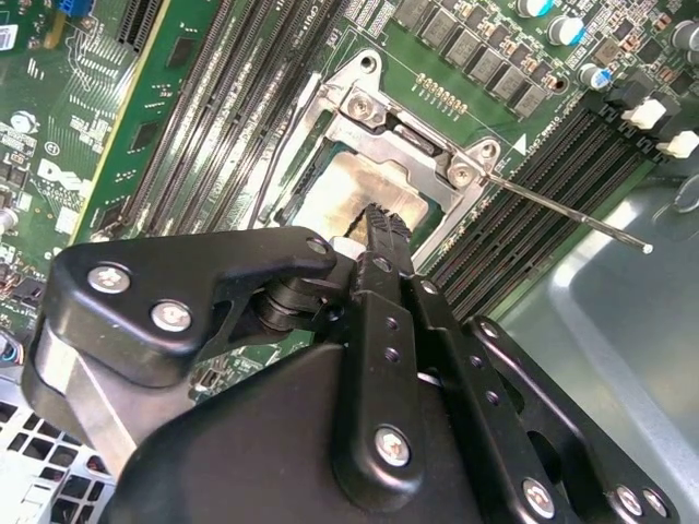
**Question:** Compare pixel (587,496) with pixel (460,168): which one is closer to the camera?
**Answer:** pixel (587,496)

**Question:** Distance of pixel (59,194) from the lens? Round it.
**Answer:** approx. 0.17 m

**Question:** depth check: pixel (324,56) beyond pixel (33,500)? (Y/N)
**Answer:** N

**Question:** Estimate the camera's range to pixel (288,28). Round it.
**Answer:** approx. 0.14 m

